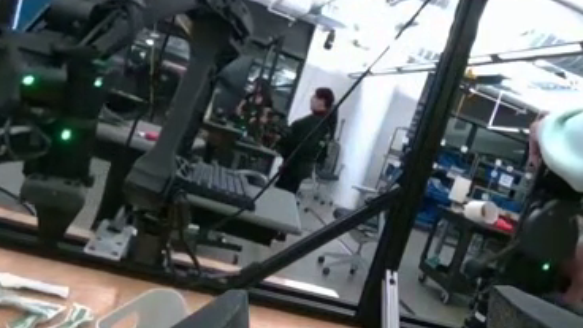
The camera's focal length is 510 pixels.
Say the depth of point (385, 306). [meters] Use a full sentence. Point (385, 306) has a depth from the camera of 0.776 m.
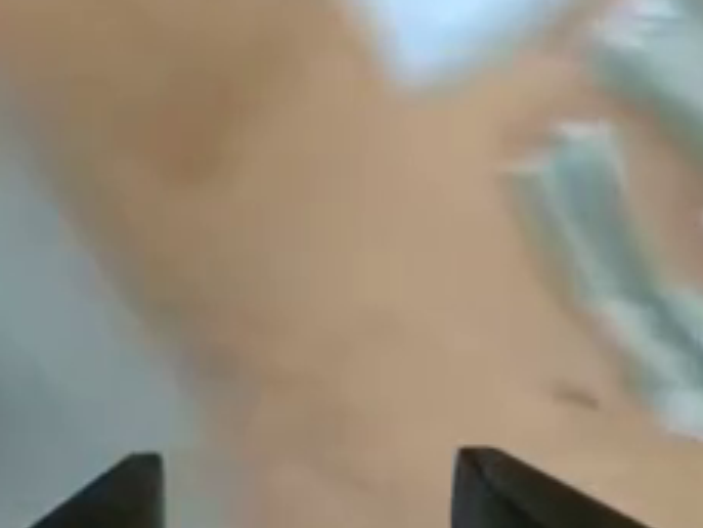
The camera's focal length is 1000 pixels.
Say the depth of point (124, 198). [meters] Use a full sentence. Point (124, 198) has a depth from the camera of 0.208 m.
